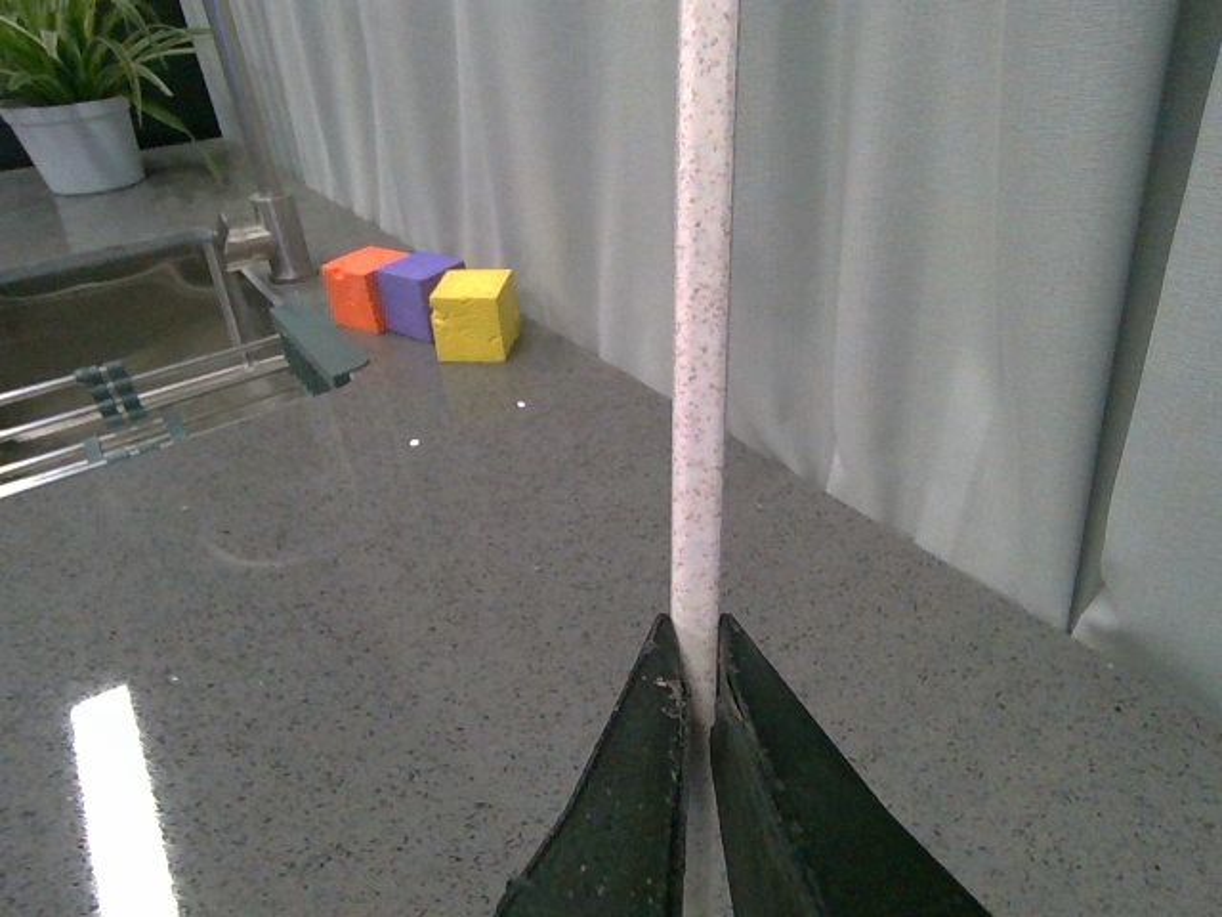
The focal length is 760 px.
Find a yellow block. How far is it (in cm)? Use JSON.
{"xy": [478, 319], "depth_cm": 63.0}
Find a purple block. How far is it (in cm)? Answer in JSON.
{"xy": [409, 277], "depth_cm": 65.7}
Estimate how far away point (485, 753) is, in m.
0.330
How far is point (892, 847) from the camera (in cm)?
6.3
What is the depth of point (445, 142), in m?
0.727
